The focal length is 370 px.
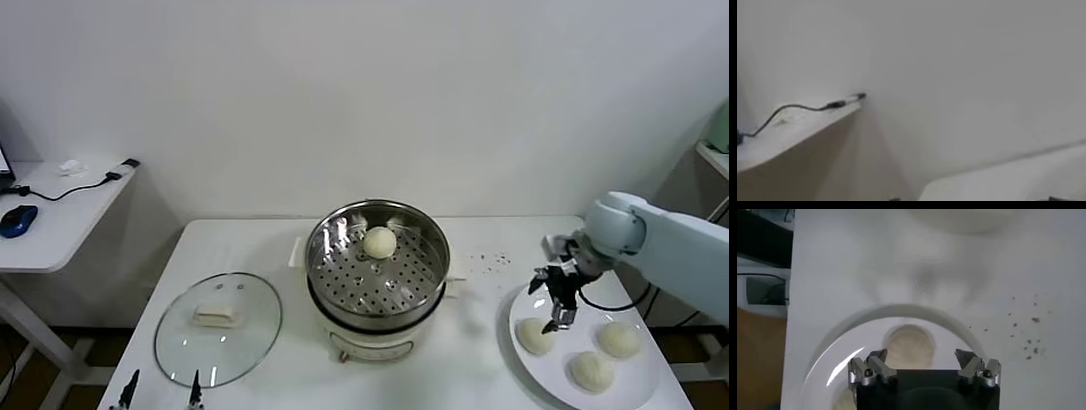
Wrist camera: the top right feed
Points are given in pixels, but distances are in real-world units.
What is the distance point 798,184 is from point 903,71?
0.37 m

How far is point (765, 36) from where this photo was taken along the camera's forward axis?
831mm

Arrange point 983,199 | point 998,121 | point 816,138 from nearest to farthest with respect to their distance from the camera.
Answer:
point 983,199 < point 998,121 < point 816,138

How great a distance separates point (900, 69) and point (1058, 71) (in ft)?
1.03

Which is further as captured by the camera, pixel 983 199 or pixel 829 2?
pixel 829 2

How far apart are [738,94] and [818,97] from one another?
0.19m

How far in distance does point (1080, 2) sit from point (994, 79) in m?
0.21

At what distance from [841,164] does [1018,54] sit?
1.483ft

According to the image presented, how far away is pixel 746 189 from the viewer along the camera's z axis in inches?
36.40

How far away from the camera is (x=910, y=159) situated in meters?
0.80

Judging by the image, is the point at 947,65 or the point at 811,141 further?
the point at 811,141

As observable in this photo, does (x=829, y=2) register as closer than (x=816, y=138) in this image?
Yes

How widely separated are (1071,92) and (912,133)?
333 mm

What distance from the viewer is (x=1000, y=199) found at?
0.59 meters

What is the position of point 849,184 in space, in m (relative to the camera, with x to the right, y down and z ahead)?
(-0.137, 0.190, 0.852)

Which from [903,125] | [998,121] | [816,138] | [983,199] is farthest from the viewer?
[816,138]

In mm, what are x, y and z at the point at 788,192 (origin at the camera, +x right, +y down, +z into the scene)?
(-284, 216, 897)

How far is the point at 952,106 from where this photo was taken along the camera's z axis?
75.4cm

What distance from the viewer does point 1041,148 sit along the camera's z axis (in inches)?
28.50

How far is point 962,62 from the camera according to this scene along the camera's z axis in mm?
731

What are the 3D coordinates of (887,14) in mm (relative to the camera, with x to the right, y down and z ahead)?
(-44, -169, 751)

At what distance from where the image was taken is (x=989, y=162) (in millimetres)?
757

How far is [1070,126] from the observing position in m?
0.70
